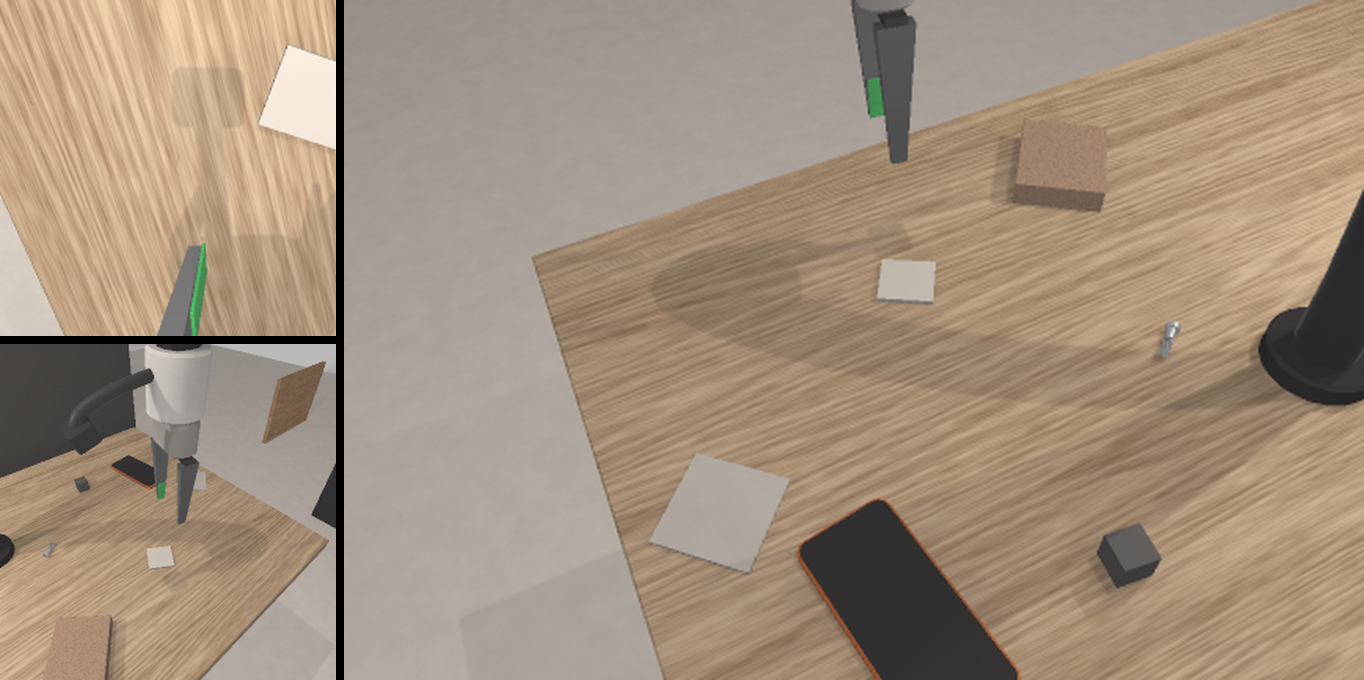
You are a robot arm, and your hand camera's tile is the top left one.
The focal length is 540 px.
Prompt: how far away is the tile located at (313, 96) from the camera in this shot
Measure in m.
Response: 0.303

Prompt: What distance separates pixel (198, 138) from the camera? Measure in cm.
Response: 32.9

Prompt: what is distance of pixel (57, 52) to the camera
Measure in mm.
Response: 318

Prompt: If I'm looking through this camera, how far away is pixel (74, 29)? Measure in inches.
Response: 12.2

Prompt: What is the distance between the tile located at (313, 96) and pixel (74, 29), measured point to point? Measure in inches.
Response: 5.5

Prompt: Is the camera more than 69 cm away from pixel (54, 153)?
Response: No.

